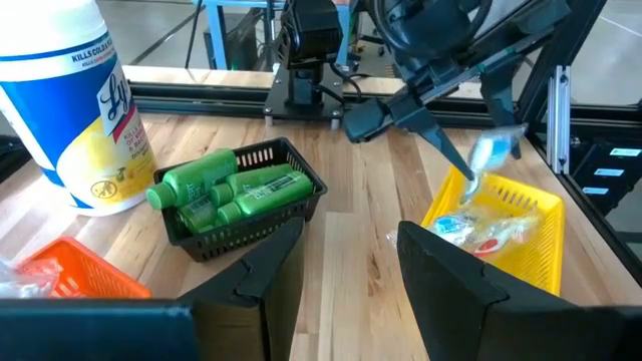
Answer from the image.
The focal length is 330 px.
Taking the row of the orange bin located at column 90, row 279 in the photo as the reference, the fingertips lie above it.
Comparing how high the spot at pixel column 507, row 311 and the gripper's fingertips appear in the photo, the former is lower.
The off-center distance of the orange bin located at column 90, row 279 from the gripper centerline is 21.8 cm to the left.
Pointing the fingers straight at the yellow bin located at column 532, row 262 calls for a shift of 19.1 cm to the right and 12.3 cm down.
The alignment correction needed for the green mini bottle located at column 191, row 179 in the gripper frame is 13.9 cm to the left and 4.9 cm down.
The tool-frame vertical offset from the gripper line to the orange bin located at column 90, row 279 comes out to 12.3 cm down.
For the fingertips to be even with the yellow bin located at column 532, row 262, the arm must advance 17.1 cm.
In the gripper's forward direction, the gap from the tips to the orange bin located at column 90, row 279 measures 14.3 cm.
